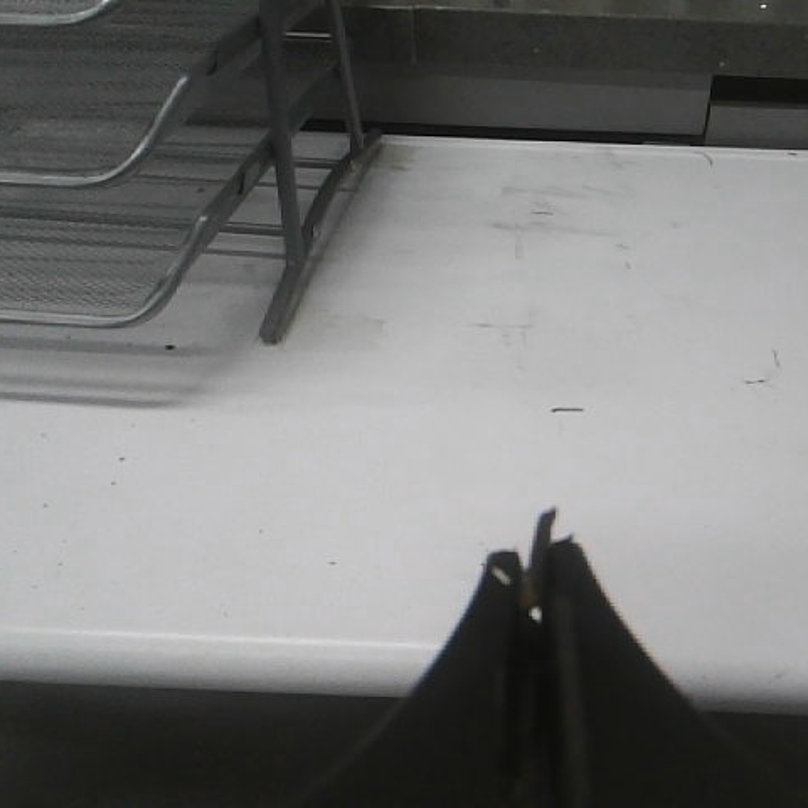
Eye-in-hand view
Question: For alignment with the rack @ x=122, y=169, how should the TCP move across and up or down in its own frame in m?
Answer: 0.161 to the left and 0.035 up

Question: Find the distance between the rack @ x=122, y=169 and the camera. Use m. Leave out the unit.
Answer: 0.325

